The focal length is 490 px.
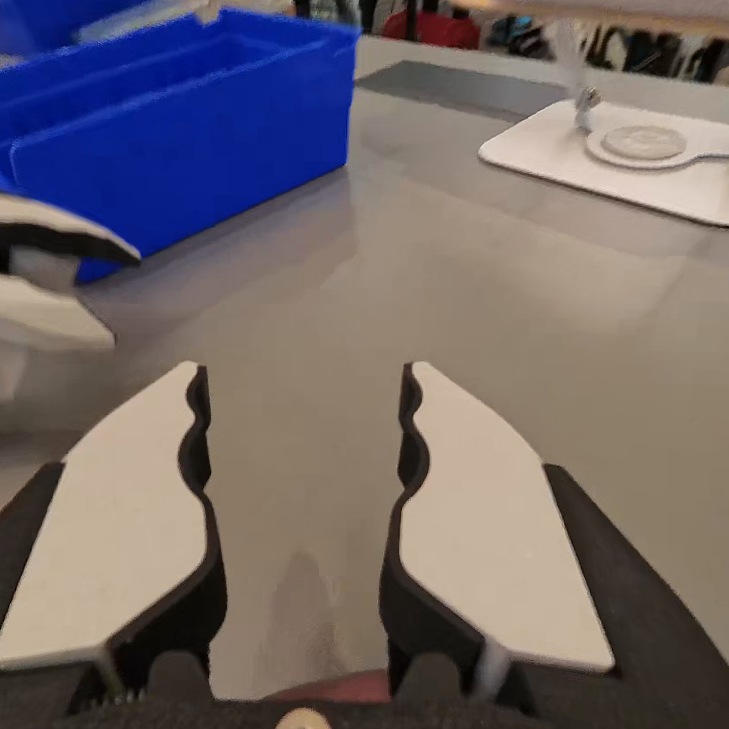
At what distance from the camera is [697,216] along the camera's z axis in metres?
0.382

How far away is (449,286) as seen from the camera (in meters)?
0.340

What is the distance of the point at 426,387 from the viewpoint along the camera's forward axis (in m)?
0.116

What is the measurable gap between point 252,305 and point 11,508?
26.7 centimetres

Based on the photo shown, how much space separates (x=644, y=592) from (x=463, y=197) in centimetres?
39.5

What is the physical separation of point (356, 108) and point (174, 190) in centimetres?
30.9

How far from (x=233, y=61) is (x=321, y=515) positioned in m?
0.521

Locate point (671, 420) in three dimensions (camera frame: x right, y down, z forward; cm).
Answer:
(14.7, 2.9, 25.6)

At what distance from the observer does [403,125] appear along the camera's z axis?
544mm

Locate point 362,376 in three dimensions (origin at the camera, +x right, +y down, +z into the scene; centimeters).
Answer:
(-0.3, 0.8, 28.1)

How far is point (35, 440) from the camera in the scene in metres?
0.250

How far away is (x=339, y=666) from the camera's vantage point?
0.173m

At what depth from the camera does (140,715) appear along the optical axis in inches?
1.80

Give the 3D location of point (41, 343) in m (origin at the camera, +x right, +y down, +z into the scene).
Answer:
(-0.136, -0.009, 0.193)

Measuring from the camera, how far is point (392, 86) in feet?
2.086

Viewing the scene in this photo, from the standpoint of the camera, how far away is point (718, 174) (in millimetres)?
426
